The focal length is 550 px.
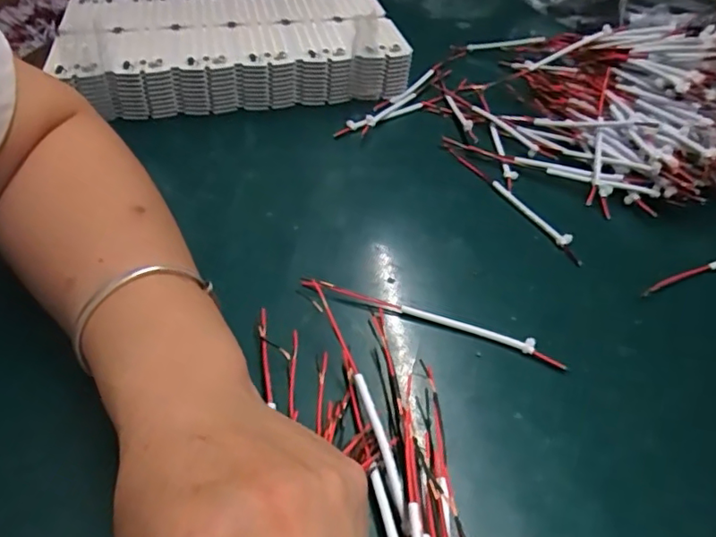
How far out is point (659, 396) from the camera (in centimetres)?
27.8

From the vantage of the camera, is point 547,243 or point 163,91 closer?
point 547,243

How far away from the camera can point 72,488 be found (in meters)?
0.240

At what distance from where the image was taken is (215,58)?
1.477 feet

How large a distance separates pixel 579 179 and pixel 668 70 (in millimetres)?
117

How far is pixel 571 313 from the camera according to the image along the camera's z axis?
12.45 inches

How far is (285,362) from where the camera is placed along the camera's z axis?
0.289 meters

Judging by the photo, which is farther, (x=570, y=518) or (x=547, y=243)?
(x=547, y=243)

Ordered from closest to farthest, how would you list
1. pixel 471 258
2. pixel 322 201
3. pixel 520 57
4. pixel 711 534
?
1. pixel 711 534
2. pixel 471 258
3. pixel 322 201
4. pixel 520 57

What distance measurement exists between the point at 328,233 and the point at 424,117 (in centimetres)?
17.4

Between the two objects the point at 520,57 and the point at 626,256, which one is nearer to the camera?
the point at 626,256

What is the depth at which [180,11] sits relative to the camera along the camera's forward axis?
1.730ft

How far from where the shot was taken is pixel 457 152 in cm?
43.7

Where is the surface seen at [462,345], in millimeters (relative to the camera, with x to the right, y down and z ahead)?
(57, 42, 303)

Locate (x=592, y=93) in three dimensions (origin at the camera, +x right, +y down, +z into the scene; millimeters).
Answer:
(194, -145, 458)

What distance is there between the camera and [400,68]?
1.564ft

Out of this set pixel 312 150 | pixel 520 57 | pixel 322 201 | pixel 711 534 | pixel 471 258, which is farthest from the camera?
pixel 520 57

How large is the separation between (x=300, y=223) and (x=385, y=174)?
0.083 meters

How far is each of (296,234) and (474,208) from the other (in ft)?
0.404

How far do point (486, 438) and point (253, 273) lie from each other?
166 mm

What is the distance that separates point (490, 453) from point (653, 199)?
232 millimetres

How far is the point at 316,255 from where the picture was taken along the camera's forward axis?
1.142 feet

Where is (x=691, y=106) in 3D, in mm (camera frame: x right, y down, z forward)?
(236, -115, 392)
